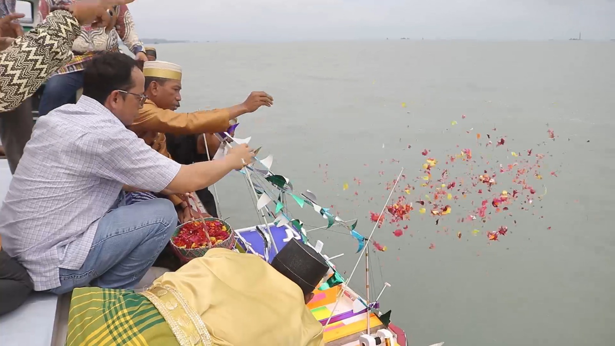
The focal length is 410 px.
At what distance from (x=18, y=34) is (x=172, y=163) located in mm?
1002

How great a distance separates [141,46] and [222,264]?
2.38m

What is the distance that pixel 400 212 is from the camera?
4602 mm

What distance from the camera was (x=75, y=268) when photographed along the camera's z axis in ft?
4.72

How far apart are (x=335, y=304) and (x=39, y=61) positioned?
1394mm

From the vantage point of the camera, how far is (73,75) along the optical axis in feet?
8.13

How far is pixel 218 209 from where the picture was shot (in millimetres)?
2758

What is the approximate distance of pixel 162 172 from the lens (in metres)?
1.42

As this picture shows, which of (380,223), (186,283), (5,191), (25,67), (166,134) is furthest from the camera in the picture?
(380,223)

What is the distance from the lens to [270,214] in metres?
2.22

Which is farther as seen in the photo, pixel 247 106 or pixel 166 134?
pixel 166 134

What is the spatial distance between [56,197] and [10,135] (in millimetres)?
1215

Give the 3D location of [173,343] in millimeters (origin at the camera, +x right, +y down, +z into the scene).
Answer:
(-306, 391, 944)

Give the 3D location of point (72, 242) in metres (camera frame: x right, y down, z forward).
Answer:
(-0.81, 0.24, 1.42)

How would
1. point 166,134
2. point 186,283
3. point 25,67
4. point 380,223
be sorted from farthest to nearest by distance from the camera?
point 380,223, point 166,134, point 25,67, point 186,283

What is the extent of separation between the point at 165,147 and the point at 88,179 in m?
1.00

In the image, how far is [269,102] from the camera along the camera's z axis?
227 cm

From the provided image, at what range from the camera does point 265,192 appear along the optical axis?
1857 mm

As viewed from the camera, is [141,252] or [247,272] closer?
[247,272]

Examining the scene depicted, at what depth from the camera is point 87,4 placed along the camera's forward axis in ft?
5.09

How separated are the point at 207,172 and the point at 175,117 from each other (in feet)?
2.16

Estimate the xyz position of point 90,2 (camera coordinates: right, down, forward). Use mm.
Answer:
(-828, -652, 1576)

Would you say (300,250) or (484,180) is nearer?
(300,250)
